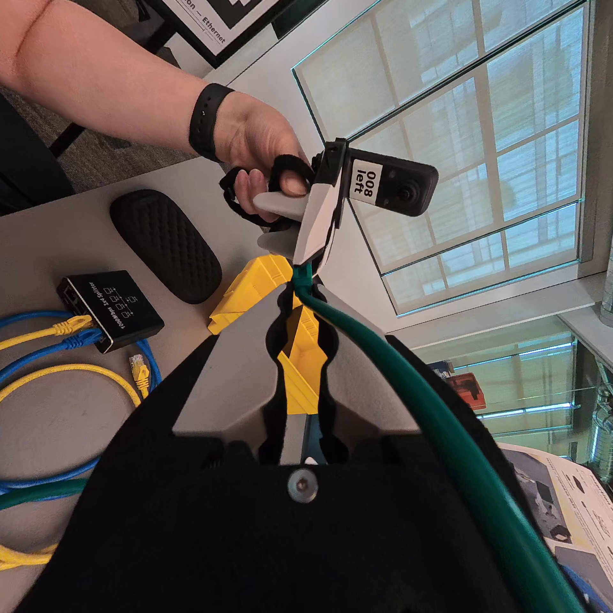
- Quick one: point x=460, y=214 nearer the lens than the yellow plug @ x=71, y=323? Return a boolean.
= false
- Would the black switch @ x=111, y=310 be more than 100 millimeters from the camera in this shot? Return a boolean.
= true
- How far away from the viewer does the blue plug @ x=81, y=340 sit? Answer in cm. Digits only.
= 24.2
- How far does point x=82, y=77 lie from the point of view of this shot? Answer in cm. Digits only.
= 23.5
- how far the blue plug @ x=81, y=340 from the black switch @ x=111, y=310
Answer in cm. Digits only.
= 4.0
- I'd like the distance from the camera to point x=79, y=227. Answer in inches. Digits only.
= 12.1
